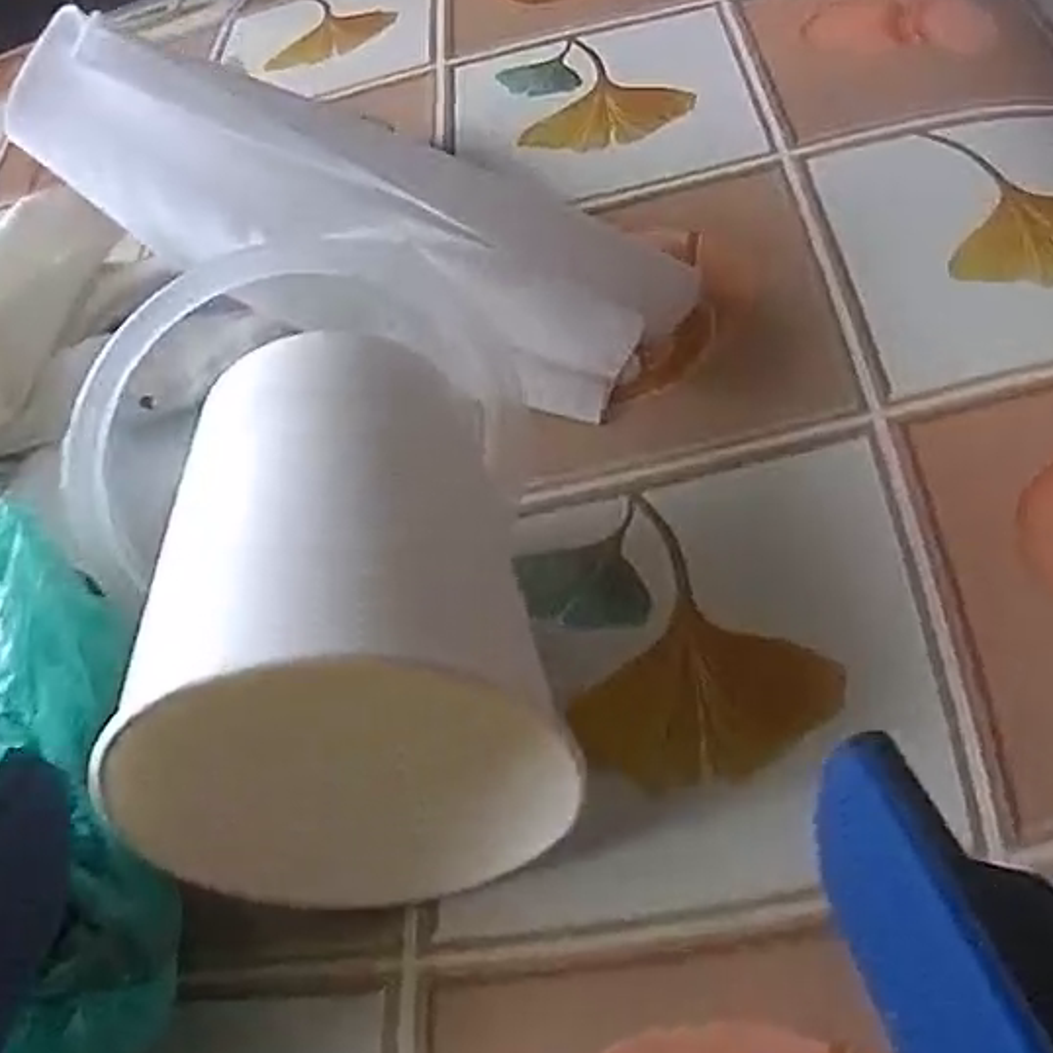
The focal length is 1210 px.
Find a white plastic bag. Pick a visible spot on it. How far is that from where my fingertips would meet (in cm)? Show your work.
Where the fingertips would meet: at (445, 793), depth ≈ 12.9 cm
White plastic bag: at (310, 183), depth ≈ 22.5 cm
Forward = object depth − fingertip depth = 22.5 − 12.9 = 9.6 cm
Right of the fingertips ≈ -2.5 cm
Down from the fingertips ≈ -8.9 cm
Distance = √(forward² + right² + down²) = √(9.6² + (-2.5)² + (-8.9)²) = 13.3 cm
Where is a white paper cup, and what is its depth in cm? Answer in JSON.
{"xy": [339, 613], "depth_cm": 16.5}
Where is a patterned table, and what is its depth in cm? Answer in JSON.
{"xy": [1034, 378], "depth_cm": 23.4}
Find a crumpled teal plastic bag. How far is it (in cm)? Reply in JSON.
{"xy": [108, 1018], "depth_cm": 17.6}
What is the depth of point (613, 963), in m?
0.186
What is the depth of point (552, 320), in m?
0.246
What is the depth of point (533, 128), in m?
0.363
